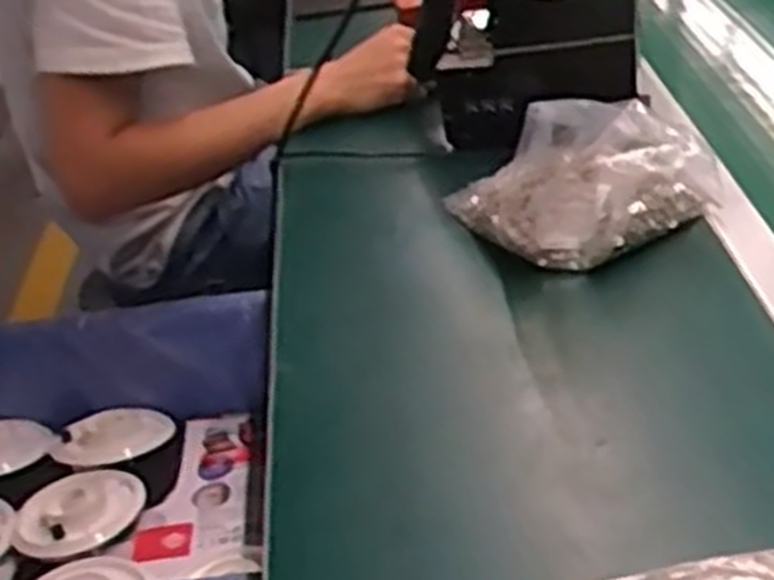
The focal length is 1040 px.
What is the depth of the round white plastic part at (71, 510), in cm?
102.1
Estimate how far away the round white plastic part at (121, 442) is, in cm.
109.5
